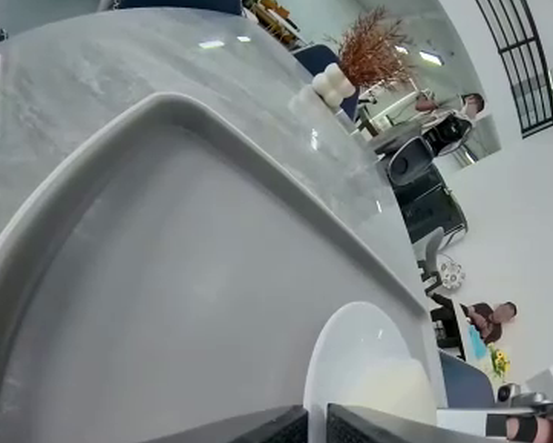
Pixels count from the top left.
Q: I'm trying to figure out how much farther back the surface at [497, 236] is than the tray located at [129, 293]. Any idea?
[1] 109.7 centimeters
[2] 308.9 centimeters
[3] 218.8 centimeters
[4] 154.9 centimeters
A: 3
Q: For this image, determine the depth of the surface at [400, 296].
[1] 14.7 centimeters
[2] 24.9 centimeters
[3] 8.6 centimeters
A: 2
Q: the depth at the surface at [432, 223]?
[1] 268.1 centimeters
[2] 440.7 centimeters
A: 1
